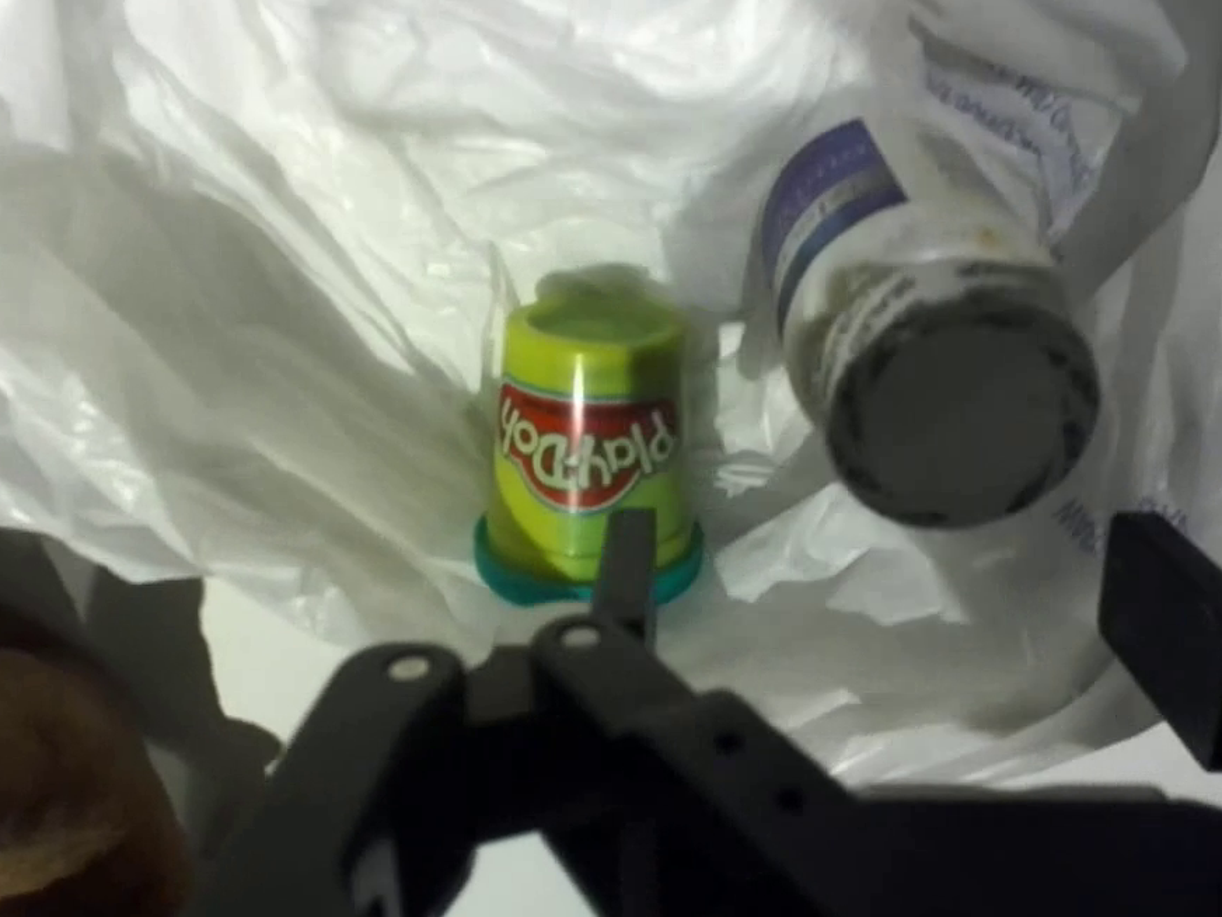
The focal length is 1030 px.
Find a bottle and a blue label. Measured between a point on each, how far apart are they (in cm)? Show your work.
Bottle: at (936, 351), depth ≈ 14.1 cm
Blue label: at (837, 185), depth ≈ 17.5 cm
Difference across the image ≈ 3.2 cm
Depth difference = 17.5 − 14.1 = 3.4 cm
Straight-line distance = √(difference across the image² + depth difference²) = √(3.2² + 3.4²) = 4.7 cm
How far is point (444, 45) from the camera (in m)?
0.194
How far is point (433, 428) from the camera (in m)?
0.236
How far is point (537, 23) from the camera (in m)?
0.193
